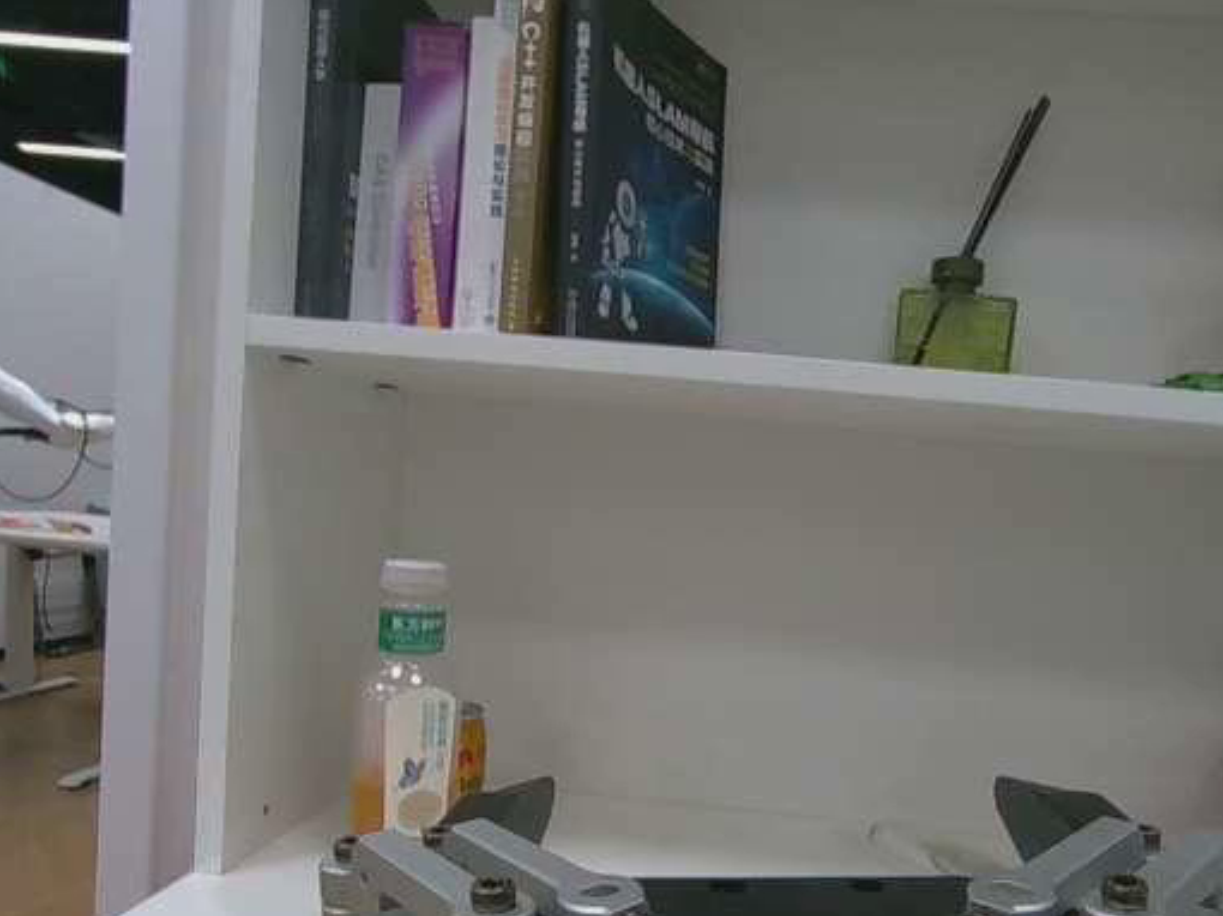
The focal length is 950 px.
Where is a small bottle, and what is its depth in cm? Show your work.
Position in the image: (977, 324)
Edges: (898, 307), (1015, 317)
Size in the image = √((1015 - 898)² + (317 - 307)²) = 117 px
Actual size ≈ 8.7 cm
Depth = focal length · actual size / size in the image = 950 · 8.7 / 117 = 70.6 cm
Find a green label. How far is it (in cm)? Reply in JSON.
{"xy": [406, 631], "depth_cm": 57.9}
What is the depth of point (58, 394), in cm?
392.2
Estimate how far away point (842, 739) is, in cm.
78.1
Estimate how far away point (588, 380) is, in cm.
58.2
